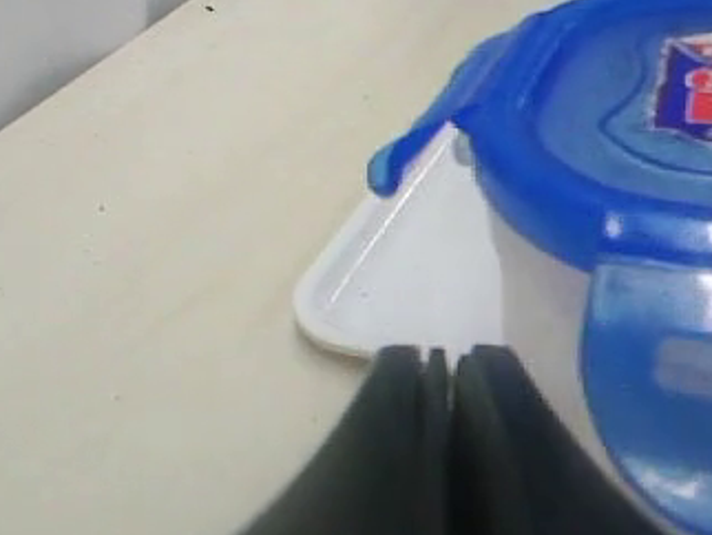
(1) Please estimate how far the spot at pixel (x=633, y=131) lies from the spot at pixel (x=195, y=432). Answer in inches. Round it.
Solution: ~10 in
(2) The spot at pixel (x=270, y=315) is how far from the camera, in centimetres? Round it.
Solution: I'd estimate 40 cm.
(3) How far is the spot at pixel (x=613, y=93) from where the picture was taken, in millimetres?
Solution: 141 mm or so.
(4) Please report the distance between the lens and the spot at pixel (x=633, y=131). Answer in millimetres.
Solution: Roughly 131 mm from the viewpoint.
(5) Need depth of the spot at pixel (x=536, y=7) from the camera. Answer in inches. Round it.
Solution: It's 24 in away.
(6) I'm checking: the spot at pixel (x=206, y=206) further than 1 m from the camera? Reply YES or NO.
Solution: NO
